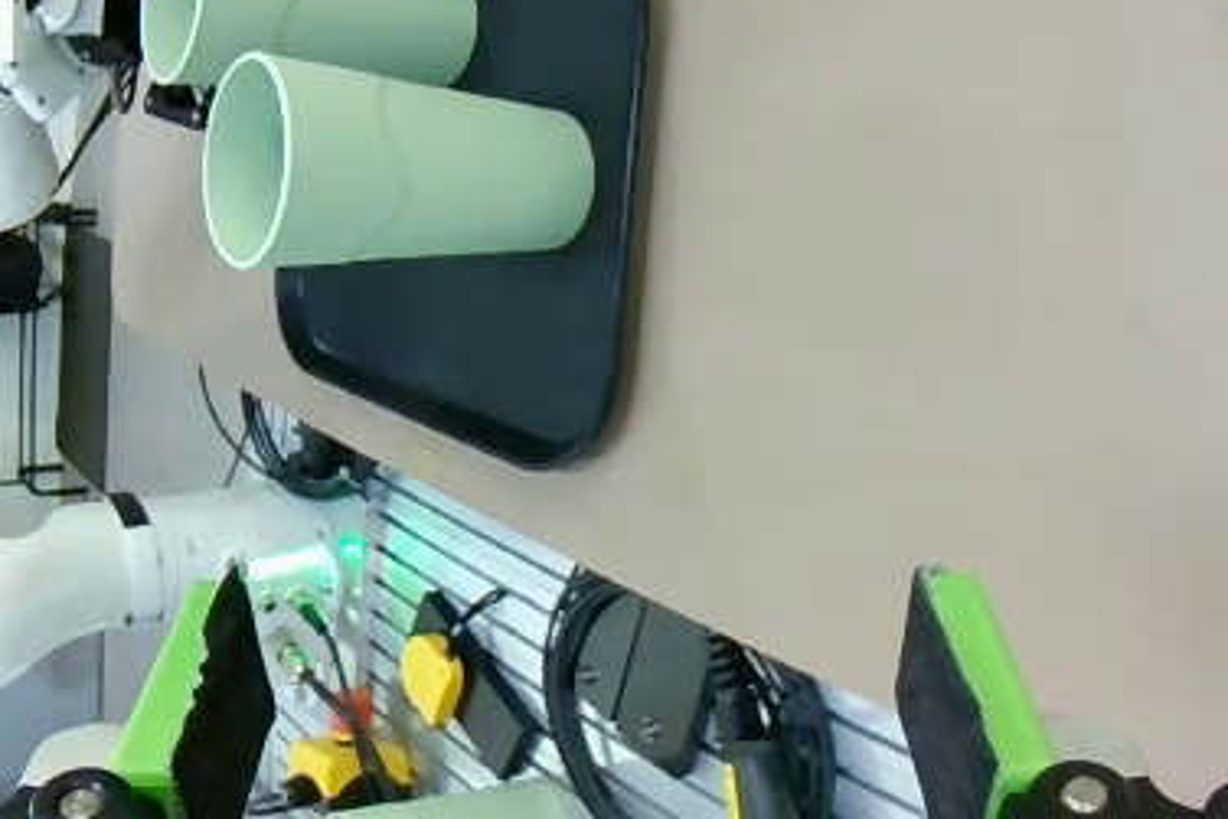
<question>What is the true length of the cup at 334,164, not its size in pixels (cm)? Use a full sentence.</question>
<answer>Measured end to end, the cup at 334,164 is approximately 17.3 centimetres.</answer>
